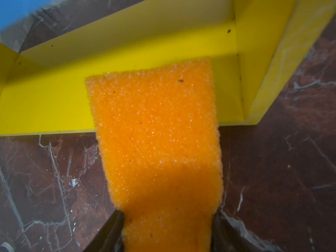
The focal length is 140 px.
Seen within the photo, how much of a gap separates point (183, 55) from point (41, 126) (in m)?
0.252

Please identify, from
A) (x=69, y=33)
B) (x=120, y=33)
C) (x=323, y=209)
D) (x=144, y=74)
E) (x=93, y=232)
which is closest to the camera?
(x=144, y=74)

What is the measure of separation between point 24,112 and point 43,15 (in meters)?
0.321

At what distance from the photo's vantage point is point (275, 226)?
111 millimetres

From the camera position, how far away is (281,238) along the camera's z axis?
0.353ft

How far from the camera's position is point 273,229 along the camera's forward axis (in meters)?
0.111

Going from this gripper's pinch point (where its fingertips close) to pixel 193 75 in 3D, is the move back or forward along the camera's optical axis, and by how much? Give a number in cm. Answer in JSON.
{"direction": "back", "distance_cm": 1.8}

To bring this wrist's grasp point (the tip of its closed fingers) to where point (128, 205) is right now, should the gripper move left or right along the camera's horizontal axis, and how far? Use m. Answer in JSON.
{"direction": "left", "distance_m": 0.020}

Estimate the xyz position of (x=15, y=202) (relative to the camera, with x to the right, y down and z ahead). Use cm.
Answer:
(-24.4, 11.4, 22.0)

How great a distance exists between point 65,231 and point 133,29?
275mm

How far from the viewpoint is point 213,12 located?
167 mm

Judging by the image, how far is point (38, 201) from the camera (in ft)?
0.667

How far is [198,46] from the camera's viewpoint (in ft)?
0.533

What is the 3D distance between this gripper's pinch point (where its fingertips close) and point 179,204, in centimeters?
2.1

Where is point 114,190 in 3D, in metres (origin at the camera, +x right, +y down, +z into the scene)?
(-0.031, 0.035, 0.081)

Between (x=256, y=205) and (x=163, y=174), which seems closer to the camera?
(x=163, y=174)

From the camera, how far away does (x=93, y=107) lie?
7.8 centimetres

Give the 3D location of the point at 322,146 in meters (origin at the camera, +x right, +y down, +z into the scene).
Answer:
(0.123, 0.015, 0.115)

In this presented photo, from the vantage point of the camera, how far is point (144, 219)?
0.260ft

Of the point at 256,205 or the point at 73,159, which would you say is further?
the point at 73,159

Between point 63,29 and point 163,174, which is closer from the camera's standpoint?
point 163,174

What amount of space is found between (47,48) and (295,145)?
0.441m

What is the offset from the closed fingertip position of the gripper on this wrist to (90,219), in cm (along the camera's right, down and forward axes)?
(-8.9, 5.3, 7.2)

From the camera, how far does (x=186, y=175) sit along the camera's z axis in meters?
0.078

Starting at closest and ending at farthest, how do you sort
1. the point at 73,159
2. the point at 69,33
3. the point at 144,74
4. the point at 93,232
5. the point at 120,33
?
the point at 144,74, the point at 93,232, the point at 73,159, the point at 120,33, the point at 69,33

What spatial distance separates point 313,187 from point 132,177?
136mm

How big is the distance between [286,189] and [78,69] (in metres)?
0.311
